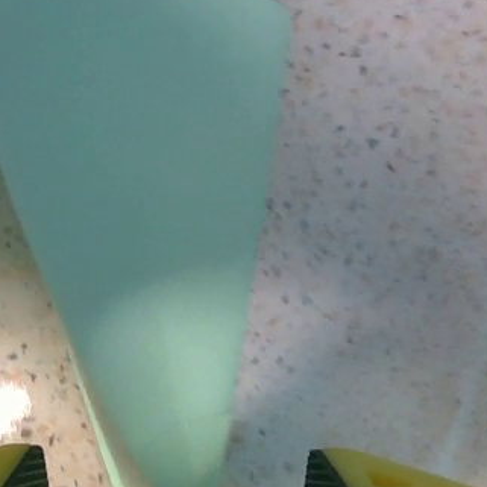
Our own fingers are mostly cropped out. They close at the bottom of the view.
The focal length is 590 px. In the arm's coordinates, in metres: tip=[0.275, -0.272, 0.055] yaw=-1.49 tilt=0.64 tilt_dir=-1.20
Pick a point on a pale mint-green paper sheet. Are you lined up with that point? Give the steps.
Pale mint-green paper sheet: pixel (129, 67)
Where the gripper would land if it went straight down: (54, 363)
Gap right in the image ≈ 0.020 m
Gap up in the image ≈ 0.062 m
Image right, in the arm's axes = (cos(yaw), sin(yaw)) = (cos(-1.49), sin(-1.49)) = (0.081, -0.997)
Image up, in the arm's axes = (-sin(yaw), cos(yaw)) = (0.997, 0.081)
Move = gap right · image right + gap up · image up = 0.020 · (0.081, -0.997) + 0.062 · (0.997, 0.081) = (0.063, -0.015) m
Goal = tip + move = (0.275, -0.272) + (0.063, -0.015) = (0.338, -0.287) m
Distance to move = √(0.063² + (-0.015)²) = 0.065 m
Lined up (within 0.02 m)? 0.065 ≥ 0.02, so no
